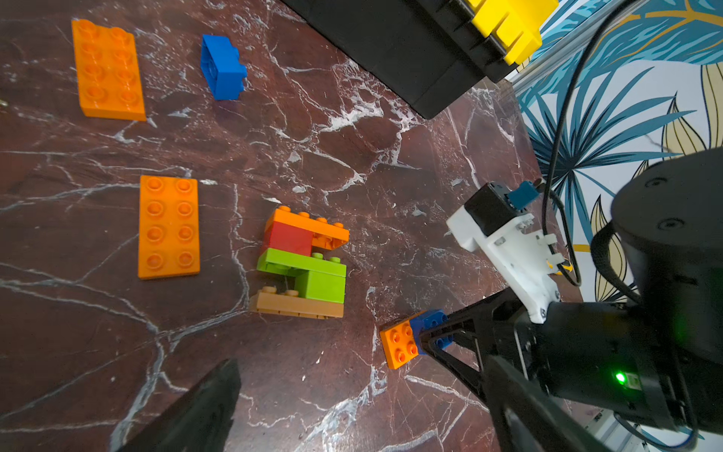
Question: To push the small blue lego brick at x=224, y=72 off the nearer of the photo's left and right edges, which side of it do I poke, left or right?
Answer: Right.

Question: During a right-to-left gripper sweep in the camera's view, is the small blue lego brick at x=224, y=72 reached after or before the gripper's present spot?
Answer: After.

